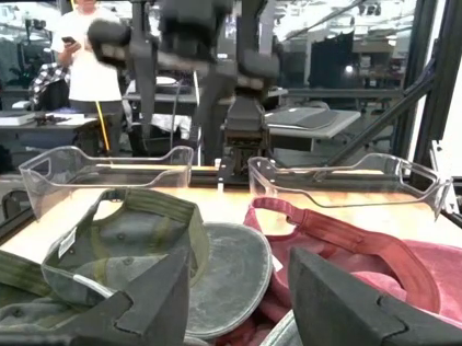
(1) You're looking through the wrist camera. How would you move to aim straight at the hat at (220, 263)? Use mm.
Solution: 1 mm left, 129 mm down
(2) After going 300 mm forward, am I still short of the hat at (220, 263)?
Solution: No
